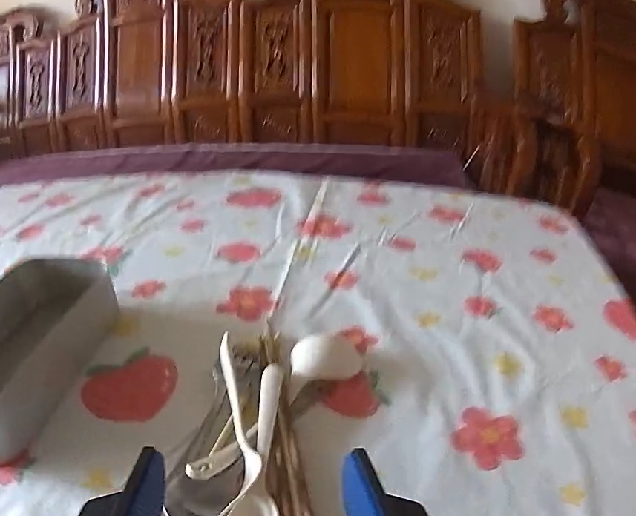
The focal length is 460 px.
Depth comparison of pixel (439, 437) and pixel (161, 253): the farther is pixel (161, 253).
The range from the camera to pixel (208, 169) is 1.1 meters.
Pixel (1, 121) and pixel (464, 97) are 1.7 meters apart.
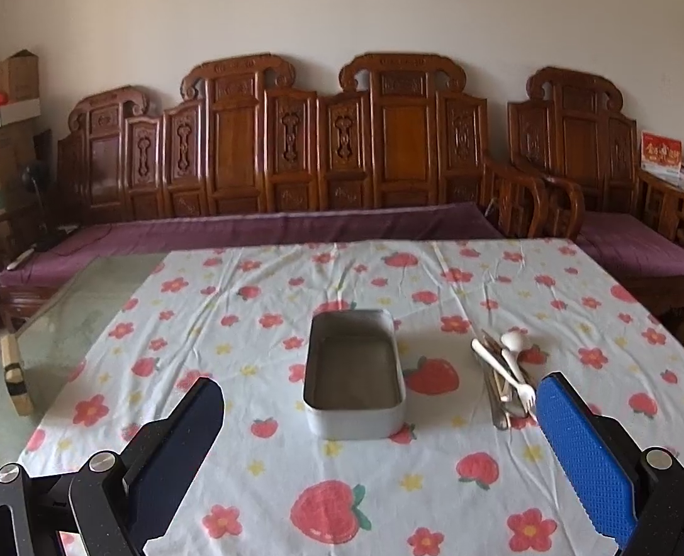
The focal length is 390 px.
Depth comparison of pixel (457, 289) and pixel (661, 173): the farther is pixel (661, 173).
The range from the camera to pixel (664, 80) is 1.2 meters.
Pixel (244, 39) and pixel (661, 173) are 2.0 meters apart.
